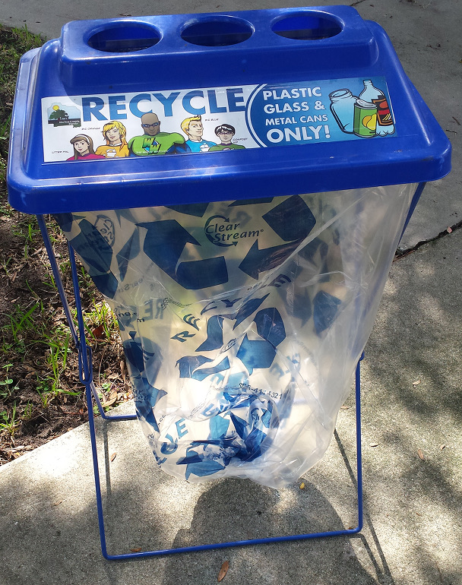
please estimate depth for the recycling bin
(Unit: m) 1.34 meters.
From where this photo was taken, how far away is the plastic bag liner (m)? 1.49 meters.
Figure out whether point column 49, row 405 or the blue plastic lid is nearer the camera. The blue plastic lid.
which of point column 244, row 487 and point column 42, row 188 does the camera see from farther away Point column 244, row 487.
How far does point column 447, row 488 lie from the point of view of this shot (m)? 1.75 meters.
